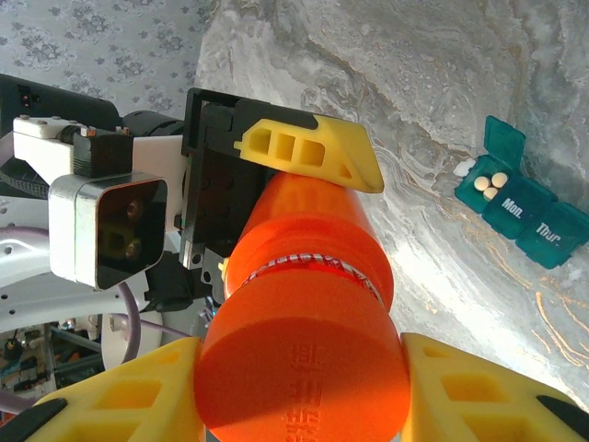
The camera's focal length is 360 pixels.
Is the cap seen at 304,369 out past 3 centimetres from the camera? Write 1 for yes and 0 for no.
1
What's the depth of the surface at 318,35 in this frame in centimetres? Roughly is fine. Leave out the unit.
41
between the surface at 380,109 and the surface at 267,203 which is further from camera
surface at 380,109
The surface at 236,261: more than 17 centimetres from the lens or not? Write 1 for yes and 0 for no.
0
